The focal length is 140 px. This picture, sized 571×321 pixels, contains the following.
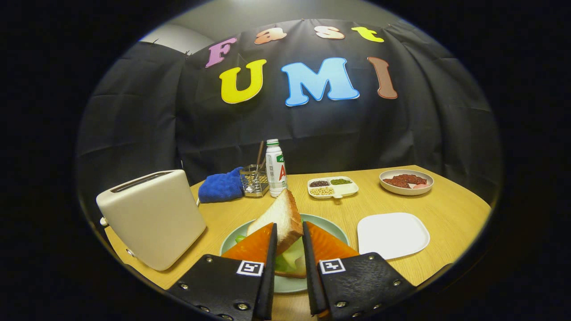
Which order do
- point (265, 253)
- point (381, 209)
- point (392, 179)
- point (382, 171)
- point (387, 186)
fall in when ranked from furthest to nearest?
point (382, 171), point (392, 179), point (387, 186), point (381, 209), point (265, 253)

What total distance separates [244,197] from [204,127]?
0.592m

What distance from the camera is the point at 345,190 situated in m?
0.415

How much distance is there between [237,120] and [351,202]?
685mm

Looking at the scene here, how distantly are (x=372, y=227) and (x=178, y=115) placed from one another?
3.997 ft

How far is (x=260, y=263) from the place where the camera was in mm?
65

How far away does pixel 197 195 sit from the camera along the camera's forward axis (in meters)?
0.478

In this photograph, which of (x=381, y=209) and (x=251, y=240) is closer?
(x=251, y=240)

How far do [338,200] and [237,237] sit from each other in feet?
0.945

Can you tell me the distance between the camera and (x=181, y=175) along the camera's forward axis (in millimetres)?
212

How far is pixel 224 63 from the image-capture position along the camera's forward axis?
2.074ft

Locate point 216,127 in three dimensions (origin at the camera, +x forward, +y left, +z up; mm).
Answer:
(726, 422, 232)

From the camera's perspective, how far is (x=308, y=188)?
1.533 ft

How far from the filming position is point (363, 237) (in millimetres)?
194

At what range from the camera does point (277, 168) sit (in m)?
0.431

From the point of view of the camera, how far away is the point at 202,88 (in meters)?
0.681

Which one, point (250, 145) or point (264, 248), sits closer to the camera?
point (264, 248)

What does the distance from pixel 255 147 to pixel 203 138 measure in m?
0.367

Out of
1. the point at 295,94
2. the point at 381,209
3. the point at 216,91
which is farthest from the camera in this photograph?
the point at 216,91

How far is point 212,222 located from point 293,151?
497 millimetres

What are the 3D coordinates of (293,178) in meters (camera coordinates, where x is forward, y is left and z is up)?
(0.639, -0.016, -0.080)

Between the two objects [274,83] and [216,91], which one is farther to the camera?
[216,91]

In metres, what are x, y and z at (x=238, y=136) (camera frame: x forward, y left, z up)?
(0.718, 0.269, 0.162)
